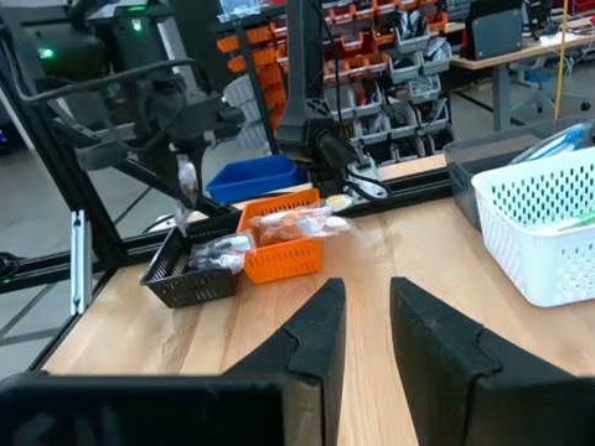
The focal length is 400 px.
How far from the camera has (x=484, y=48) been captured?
6.055 ft

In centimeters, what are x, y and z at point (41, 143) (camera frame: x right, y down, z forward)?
(-34.6, -10.9, 56.5)

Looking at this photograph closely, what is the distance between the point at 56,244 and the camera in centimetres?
295.6

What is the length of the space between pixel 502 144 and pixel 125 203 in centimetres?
356.2

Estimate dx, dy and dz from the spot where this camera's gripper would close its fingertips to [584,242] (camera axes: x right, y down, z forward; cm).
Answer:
(21.1, -0.4, 19.3)

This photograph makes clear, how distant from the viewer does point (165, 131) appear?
1.356 ft

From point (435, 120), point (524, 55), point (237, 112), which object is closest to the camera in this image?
point (237, 112)

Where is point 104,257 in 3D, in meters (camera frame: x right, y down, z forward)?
(-0.299, 0.053, 0.643)

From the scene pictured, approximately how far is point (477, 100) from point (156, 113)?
360.6 cm

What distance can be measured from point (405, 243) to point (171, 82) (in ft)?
1.074

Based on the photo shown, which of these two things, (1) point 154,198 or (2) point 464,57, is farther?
(1) point 154,198

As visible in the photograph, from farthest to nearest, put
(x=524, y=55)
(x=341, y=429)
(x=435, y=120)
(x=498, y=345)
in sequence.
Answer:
(x=435, y=120)
(x=524, y=55)
(x=341, y=429)
(x=498, y=345)

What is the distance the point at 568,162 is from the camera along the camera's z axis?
414mm

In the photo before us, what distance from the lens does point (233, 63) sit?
2.559 m

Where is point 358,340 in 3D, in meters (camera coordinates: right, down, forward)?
(0.059, 0.112, 0.378)

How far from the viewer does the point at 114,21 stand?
1.278ft

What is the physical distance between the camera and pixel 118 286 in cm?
60.4

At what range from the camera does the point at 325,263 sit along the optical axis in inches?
20.19

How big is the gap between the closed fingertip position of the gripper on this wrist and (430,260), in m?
0.377

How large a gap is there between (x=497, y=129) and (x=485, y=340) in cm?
262.6

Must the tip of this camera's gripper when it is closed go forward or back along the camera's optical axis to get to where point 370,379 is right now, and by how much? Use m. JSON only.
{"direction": "forward", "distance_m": 0.225}

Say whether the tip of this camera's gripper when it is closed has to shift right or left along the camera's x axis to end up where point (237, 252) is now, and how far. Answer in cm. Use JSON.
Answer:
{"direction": "left", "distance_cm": 8.4}

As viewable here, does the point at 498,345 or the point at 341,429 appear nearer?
the point at 498,345

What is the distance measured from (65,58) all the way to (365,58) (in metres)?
1.840

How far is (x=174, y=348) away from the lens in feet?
1.453

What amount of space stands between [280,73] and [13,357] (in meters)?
2.074

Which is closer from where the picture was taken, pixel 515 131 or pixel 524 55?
pixel 515 131
